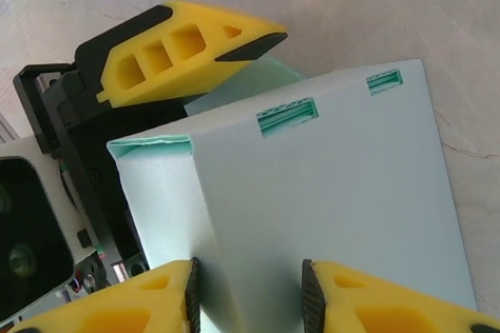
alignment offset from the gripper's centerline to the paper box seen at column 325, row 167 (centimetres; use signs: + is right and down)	(2, -2)
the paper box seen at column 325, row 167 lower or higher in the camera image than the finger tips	higher
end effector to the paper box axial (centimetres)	2
